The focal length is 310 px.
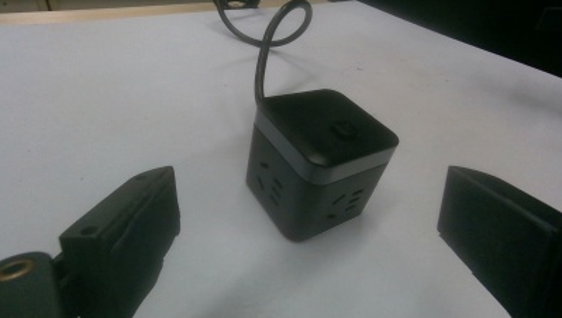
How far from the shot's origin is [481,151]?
0.284 meters

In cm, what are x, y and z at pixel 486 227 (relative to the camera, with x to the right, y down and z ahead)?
(5.2, 1.7, 7.8)

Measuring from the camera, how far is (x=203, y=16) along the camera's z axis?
42.1 centimetres

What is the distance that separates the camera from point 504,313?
16.0 centimetres

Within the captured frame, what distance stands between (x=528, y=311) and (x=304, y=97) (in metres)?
0.132

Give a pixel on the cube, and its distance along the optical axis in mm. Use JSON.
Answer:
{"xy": [317, 162], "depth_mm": 133}

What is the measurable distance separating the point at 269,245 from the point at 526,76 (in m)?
0.536

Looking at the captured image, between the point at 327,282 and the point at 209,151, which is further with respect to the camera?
the point at 209,151

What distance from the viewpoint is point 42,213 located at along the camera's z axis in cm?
15.5

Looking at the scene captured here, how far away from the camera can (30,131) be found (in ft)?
0.642

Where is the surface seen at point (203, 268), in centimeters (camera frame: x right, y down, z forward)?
(-3.8, 5.4, 14.9)

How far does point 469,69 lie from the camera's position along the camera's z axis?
461mm

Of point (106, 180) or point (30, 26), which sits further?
point (30, 26)

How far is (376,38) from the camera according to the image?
486 mm

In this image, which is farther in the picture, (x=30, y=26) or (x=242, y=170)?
(x=30, y=26)

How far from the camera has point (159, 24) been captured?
0.371m

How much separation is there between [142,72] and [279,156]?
0.640 ft

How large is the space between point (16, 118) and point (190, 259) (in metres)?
0.161
